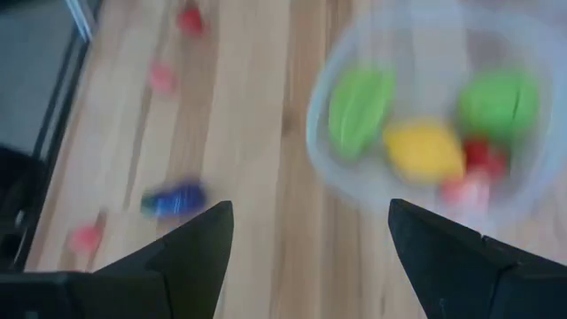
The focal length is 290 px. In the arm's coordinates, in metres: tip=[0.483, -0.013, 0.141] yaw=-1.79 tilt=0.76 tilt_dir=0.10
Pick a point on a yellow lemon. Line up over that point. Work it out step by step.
Yellow lemon: pixel (423, 150)
Spot straight below the gripper: (348, 241)
Error right in the image ≈ 0.061 m
Error up in the image ≈ 0.057 m
Image right, in the arm's axes = (cos(yaw), sin(yaw)) = (cos(-1.79), sin(-1.79)) = (-0.217, -0.976)
Image up, in the arm's axes = (-sin(yaw), cos(yaw)) = (0.976, -0.217)
Move = error right × image right + error up × image up = 0.061 × (-0.217, -0.976) + 0.057 × (0.976, -0.217) = (0.042, -0.072) m
New position = tip + move = (0.483, -0.013) + (0.042, -0.072) = (0.525, -0.085) m
Length of the move = √(0.042² + (-0.072)²) = 0.083 m
Already lined up (within 0.02 m)? 0.083 ≥ 0.02, so no
